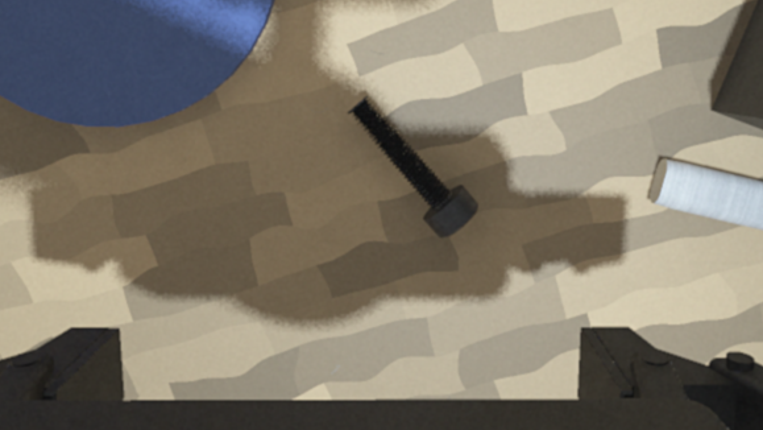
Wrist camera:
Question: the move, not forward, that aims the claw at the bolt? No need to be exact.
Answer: right by 2 centimetres and up by 2 centimetres

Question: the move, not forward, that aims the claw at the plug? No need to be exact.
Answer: right by 11 centimetres and up by 2 centimetres

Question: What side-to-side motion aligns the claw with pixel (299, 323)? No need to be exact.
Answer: left by 2 centimetres

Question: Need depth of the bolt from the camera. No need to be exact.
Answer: about 19 centimetres

